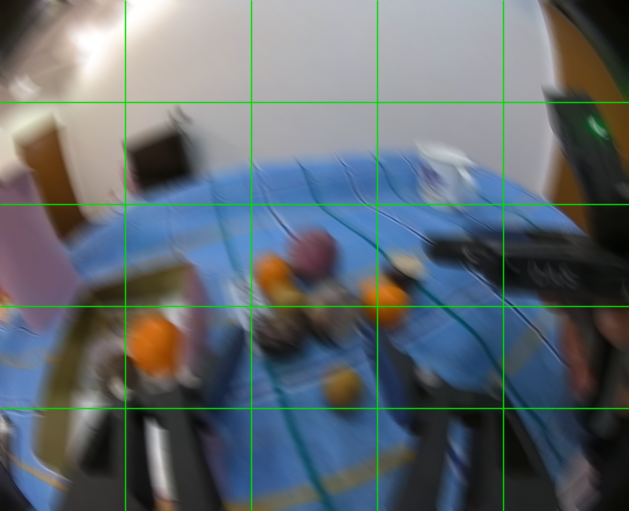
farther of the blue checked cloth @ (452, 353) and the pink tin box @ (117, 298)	The pink tin box
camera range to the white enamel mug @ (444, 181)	33 centimetres
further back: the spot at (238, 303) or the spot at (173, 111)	The spot at (173, 111)
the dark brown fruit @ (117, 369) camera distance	13 centimetres
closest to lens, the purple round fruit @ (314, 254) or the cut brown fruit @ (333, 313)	The cut brown fruit
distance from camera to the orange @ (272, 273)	21 centimetres
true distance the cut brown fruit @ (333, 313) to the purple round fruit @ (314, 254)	7 centimetres
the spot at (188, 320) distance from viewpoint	15 centimetres
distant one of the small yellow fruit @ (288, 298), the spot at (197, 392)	The small yellow fruit @ (288, 298)
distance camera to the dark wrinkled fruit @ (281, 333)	16 centimetres
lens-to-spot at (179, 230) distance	32 centimetres
